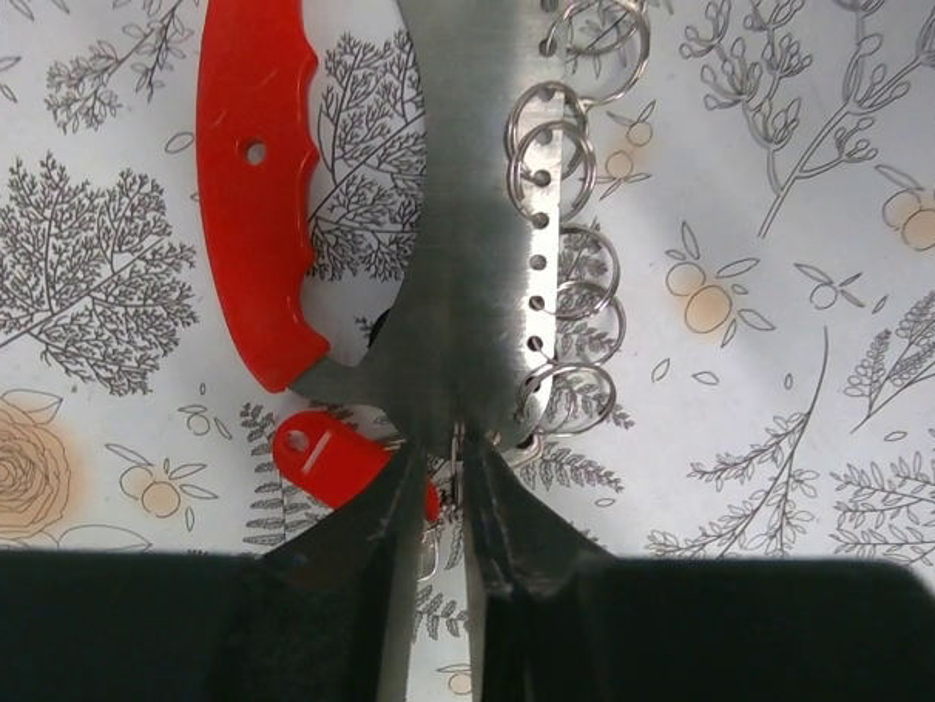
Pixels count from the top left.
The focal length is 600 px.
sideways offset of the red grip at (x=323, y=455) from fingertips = left by 3.1cm
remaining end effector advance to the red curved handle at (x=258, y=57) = 6.9cm
